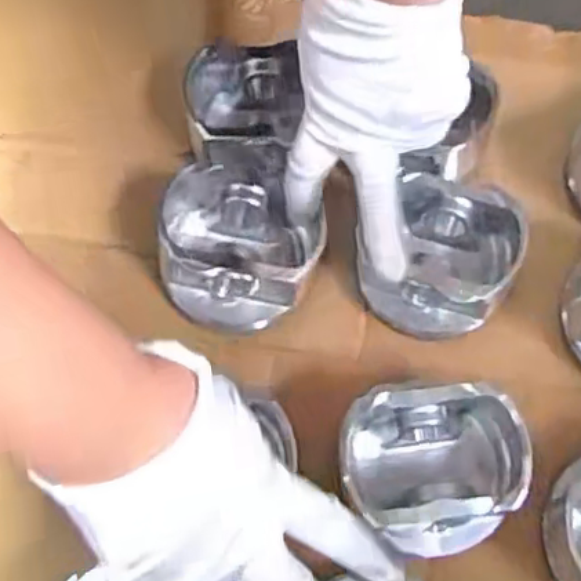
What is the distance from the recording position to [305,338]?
1.687ft

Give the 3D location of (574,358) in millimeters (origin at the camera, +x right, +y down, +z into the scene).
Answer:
(169, 40, 474)

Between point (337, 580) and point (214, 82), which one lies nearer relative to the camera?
point (337, 580)

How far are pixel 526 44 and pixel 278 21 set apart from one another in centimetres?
18.1

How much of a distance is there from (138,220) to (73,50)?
15.8 cm

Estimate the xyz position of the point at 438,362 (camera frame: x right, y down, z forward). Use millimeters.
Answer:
(91, 44, 495)

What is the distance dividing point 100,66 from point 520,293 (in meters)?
0.334

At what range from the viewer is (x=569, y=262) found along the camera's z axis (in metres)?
0.498

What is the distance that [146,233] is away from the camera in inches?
20.55

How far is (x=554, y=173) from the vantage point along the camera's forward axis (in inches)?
20.73

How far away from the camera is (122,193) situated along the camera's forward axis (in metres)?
0.531

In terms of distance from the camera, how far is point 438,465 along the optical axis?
0.442 metres

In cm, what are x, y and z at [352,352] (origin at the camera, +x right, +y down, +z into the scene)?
(3.9, 3.9, 50.8)

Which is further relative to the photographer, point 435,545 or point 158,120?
point 158,120

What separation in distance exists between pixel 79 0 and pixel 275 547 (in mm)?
453

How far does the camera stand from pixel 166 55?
57.7 centimetres

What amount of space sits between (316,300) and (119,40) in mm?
248

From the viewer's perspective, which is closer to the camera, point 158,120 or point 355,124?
point 355,124

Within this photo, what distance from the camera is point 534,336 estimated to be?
0.485 m

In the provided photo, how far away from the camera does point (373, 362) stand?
506mm

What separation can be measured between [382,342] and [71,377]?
27.7 cm

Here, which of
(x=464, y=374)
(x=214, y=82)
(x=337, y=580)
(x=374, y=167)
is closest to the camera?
(x=337, y=580)

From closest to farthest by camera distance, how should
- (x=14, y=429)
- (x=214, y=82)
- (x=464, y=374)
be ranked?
1. (x=14, y=429)
2. (x=464, y=374)
3. (x=214, y=82)
